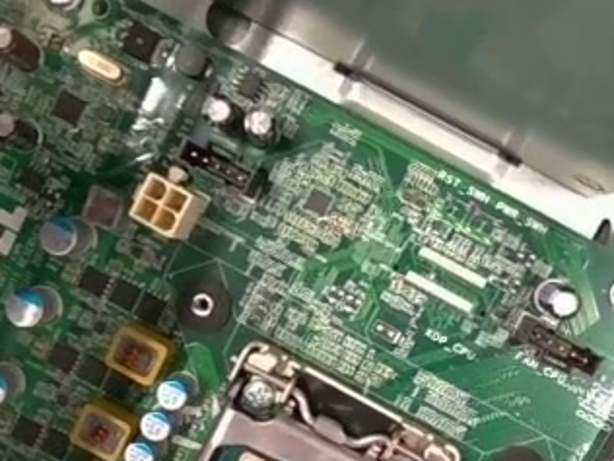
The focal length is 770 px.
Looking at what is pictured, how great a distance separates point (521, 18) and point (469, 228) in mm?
70

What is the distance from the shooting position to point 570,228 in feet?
0.52

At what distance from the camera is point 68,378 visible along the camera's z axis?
6.52 inches

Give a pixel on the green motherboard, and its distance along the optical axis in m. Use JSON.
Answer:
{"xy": [350, 242], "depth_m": 0.161}

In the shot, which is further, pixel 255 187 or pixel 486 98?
pixel 255 187

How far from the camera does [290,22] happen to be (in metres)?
0.16

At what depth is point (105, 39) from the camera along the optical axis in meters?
0.17

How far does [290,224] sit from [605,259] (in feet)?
0.21

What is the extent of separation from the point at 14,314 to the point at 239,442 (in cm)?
5.3

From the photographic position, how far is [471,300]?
159 mm

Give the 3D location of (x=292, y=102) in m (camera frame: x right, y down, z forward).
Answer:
(-0.003, -0.026, 0.164)

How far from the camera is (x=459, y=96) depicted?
0.14 meters

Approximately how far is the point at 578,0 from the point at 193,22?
10.9 centimetres

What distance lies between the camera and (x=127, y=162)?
16.6 cm

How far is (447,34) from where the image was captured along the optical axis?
0.12 meters

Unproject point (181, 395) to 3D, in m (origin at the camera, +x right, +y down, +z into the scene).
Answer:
(-0.026, 0.034, 0.155)

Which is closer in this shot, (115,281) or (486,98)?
(486,98)
